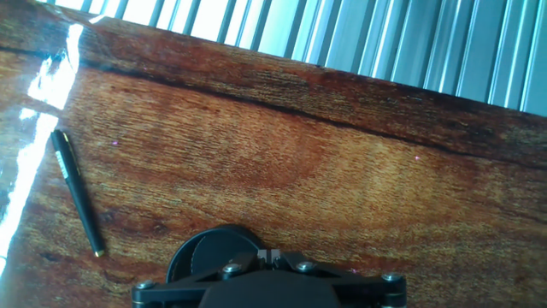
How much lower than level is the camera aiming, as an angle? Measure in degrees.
83

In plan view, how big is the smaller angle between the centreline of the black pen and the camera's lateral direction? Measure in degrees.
69

